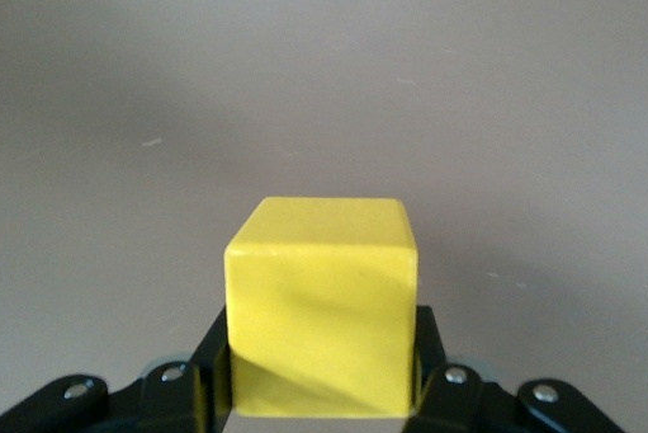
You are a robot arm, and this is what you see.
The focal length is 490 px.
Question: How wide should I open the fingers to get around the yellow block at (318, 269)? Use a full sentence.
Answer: To grasp the yellow block at (318, 269), the gripper must open about 4.8 centimeters.

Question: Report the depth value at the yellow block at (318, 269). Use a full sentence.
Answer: The camera sees the yellow block at (318, 269) at a depth of 12.4 centimeters.

